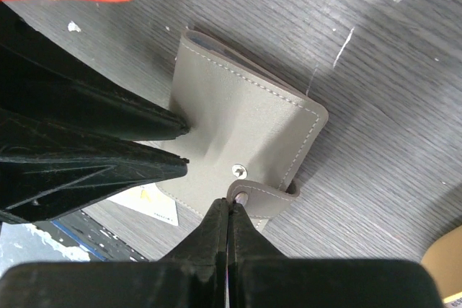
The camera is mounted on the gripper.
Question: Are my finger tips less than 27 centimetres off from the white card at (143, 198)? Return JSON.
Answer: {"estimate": true}

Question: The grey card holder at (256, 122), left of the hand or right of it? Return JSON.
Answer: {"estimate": "right"}

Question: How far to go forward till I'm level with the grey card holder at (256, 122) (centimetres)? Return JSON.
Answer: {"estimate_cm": 2.7}

